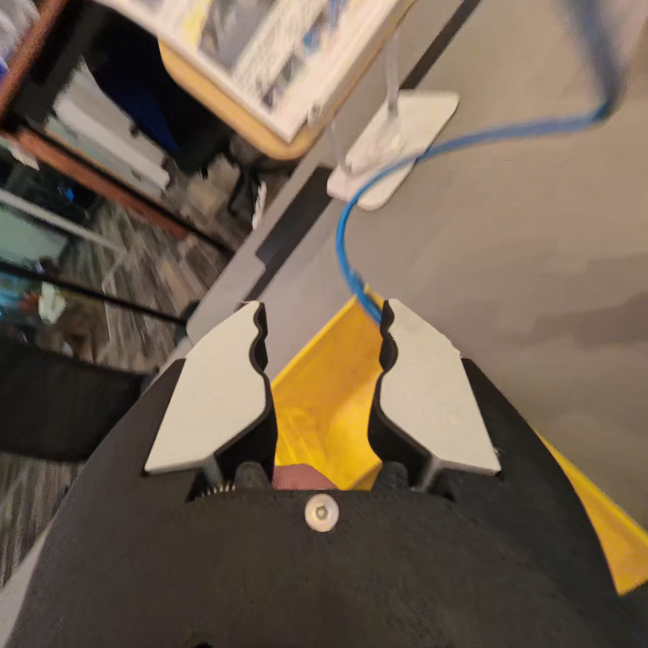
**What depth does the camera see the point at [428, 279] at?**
About 38.0 cm

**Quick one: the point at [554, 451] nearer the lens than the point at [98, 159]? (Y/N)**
Y

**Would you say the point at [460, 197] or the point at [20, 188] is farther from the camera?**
The point at [20, 188]

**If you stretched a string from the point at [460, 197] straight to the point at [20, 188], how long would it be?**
About 728.9 cm

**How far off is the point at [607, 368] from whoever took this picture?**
About 25.3 cm

